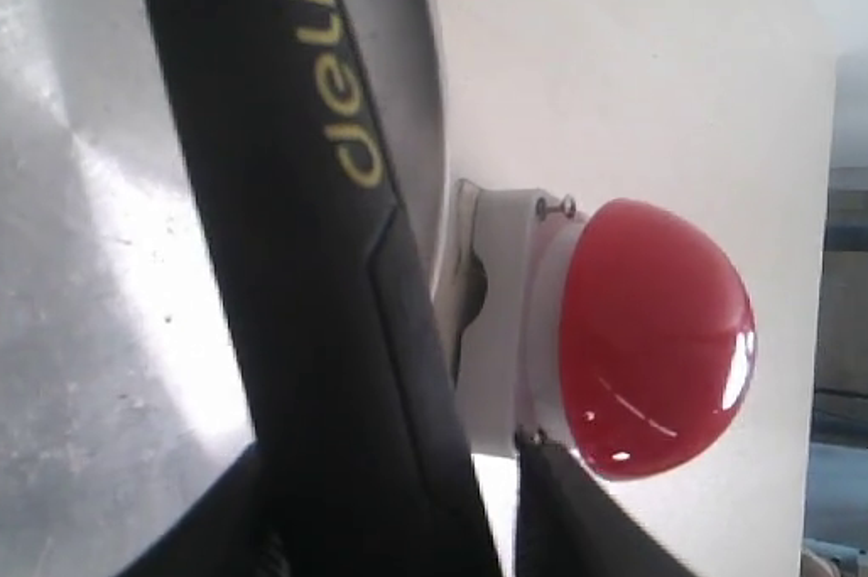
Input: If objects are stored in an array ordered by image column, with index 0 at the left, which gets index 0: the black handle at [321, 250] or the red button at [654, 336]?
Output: the black handle
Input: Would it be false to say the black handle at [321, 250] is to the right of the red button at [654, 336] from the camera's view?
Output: yes
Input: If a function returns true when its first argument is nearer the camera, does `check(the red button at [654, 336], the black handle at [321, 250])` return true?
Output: no
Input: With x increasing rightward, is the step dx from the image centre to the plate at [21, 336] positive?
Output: no
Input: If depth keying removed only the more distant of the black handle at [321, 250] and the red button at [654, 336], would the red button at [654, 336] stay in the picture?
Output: no
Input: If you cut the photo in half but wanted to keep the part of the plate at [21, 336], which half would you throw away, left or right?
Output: right
